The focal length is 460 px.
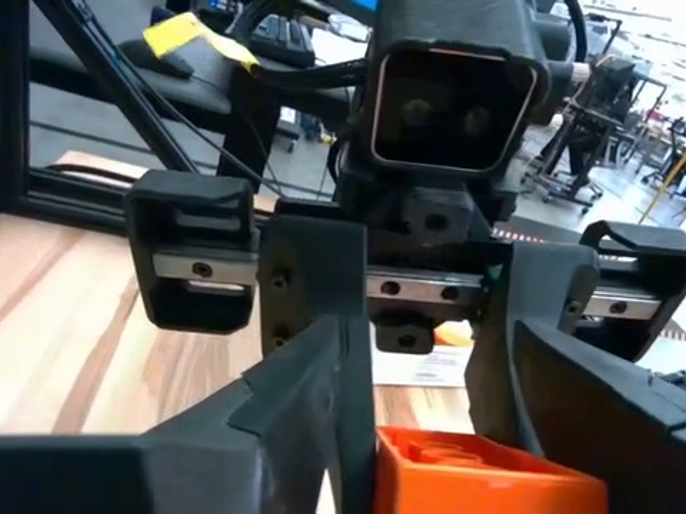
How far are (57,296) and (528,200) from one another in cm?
428.7

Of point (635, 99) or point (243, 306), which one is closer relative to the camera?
point (243, 306)

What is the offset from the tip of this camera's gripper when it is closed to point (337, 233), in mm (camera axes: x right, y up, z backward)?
(-23, 26, -23)

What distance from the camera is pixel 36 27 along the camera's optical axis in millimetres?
432

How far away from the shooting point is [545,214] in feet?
12.964

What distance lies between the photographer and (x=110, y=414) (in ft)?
1.084

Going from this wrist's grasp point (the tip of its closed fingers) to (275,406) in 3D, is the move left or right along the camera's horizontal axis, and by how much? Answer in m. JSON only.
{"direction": "left", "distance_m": 0.031}

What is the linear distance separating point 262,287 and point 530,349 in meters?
0.076

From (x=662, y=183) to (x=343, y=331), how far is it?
5724mm

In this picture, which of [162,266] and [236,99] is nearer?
[162,266]

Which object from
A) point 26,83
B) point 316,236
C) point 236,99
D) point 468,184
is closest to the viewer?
point 316,236

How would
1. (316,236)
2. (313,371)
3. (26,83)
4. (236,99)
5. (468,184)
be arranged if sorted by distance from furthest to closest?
(236,99) > (26,83) > (468,184) > (316,236) > (313,371)

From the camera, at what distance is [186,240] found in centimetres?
15.4

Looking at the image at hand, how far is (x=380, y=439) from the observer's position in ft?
0.318

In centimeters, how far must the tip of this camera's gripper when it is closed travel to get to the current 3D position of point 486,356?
3.8

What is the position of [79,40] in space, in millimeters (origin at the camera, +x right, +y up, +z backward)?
(-218, 180, -408)

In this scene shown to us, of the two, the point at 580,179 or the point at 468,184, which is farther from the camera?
the point at 580,179

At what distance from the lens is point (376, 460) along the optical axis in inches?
3.73

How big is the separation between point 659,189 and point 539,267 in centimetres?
568.7

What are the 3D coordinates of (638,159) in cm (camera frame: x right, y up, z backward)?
(313.4, 104.4, -461.9)

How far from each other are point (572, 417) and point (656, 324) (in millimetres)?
105

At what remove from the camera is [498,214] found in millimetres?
156

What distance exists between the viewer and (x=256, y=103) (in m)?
0.809

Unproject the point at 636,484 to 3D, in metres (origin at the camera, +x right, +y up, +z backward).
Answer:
(0.041, -0.032, -0.061)

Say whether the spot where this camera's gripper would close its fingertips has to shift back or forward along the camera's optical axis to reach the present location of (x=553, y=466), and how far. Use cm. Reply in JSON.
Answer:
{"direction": "back", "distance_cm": 3.3}

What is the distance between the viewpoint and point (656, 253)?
0.452 ft

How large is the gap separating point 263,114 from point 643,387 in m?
0.817
